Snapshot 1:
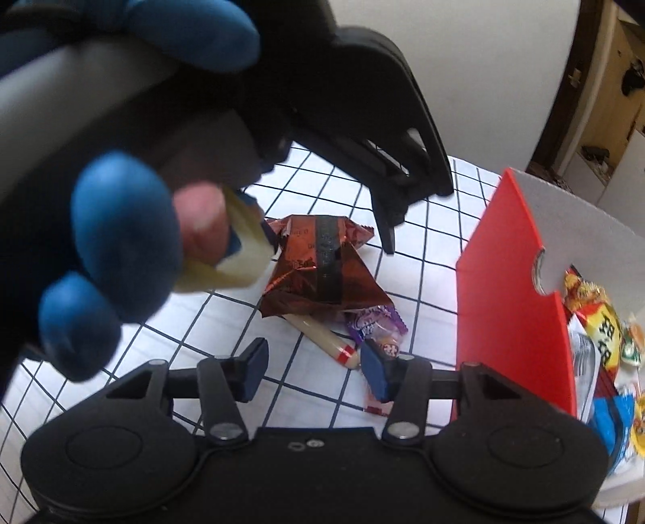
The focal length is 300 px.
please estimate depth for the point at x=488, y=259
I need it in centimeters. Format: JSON {"answer_cm": 18.3}
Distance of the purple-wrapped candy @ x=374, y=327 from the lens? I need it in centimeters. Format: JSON {"answer_cm": 19.7}
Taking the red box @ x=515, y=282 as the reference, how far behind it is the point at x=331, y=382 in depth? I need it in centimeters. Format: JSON {"answer_cm": 4.4}
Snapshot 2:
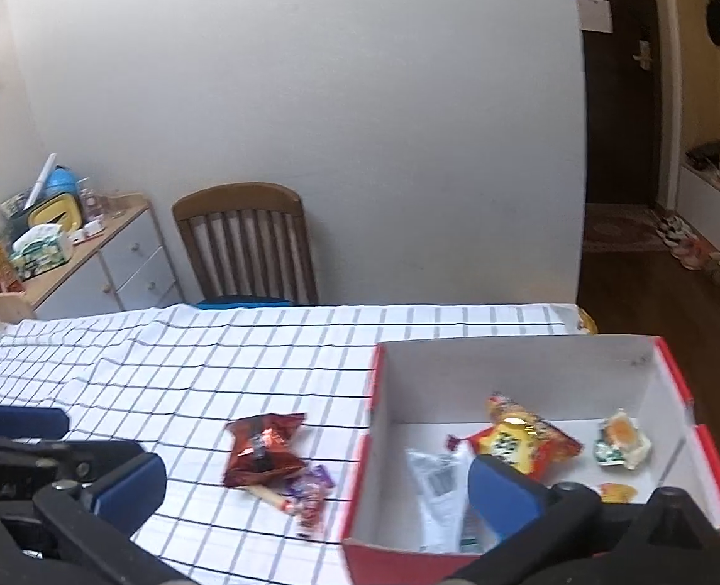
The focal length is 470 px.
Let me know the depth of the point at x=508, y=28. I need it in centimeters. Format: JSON {"answer_cm": 100.2}
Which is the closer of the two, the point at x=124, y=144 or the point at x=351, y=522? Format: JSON {"answer": "point at x=351, y=522"}
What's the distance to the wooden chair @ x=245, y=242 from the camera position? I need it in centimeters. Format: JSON {"answer_cm": 135.0}
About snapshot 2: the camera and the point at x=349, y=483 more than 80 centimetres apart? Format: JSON {"answer": false}
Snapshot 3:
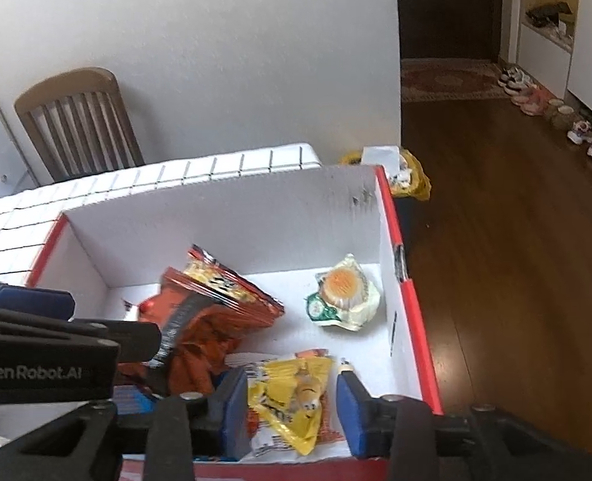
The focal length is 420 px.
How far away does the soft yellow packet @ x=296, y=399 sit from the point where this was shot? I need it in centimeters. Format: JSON {"answer_cm": 22.8}
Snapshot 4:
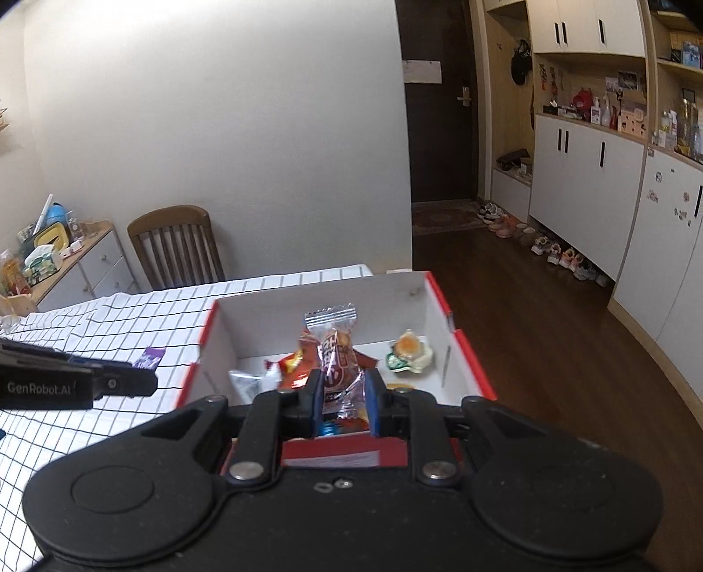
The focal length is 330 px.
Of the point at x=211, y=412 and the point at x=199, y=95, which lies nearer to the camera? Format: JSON {"answer": "point at x=211, y=412"}
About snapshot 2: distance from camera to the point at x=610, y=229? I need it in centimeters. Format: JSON {"answer_cm": 244.6}
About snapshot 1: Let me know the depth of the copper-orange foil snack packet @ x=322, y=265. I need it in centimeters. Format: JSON {"answer_cm": 17.7}
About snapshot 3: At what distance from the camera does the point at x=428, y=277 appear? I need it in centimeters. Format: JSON {"answer_cm": 129.6}
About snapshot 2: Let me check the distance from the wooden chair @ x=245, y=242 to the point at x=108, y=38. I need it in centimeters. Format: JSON {"answer_cm": 76.9}
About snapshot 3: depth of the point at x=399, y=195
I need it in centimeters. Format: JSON {"answer_cm": 117.5}
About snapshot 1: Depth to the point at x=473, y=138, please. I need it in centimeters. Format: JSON {"answer_cm": 91.8}
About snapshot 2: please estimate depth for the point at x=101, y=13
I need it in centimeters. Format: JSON {"answer_cm": 102.9}
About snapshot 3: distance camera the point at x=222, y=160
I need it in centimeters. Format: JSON {"answer_cm": 53.7}
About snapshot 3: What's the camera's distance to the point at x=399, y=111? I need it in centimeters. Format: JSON {"answer_cm": 122.2}
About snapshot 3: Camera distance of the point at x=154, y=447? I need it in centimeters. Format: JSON {"answer_cm": 6.8}
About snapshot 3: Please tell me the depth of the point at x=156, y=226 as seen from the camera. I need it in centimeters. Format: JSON {"answer_cm": 34.4}
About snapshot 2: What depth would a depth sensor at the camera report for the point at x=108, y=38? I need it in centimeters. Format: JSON {"answer_cm": 107.2}
